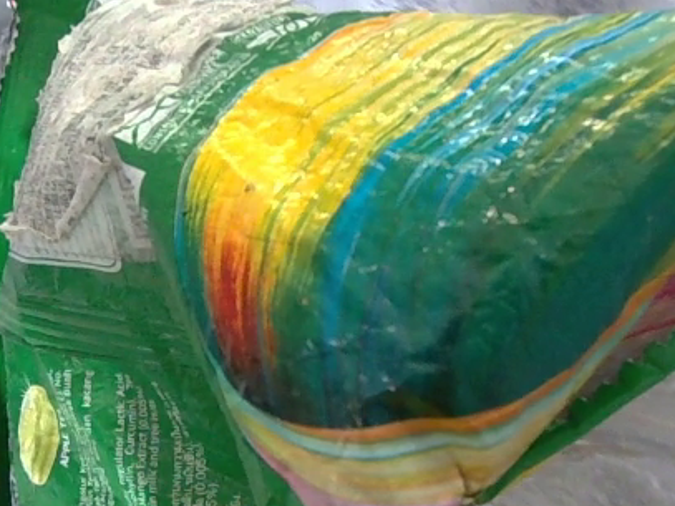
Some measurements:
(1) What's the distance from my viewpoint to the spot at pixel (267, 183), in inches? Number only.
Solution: 2.6
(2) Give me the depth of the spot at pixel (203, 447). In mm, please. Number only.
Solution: 94
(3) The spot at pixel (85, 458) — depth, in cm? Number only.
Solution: 10.5
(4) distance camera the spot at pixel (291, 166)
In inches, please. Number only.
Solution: 2.6
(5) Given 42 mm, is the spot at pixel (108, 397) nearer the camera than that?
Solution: nope
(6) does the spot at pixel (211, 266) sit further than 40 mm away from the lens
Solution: yep
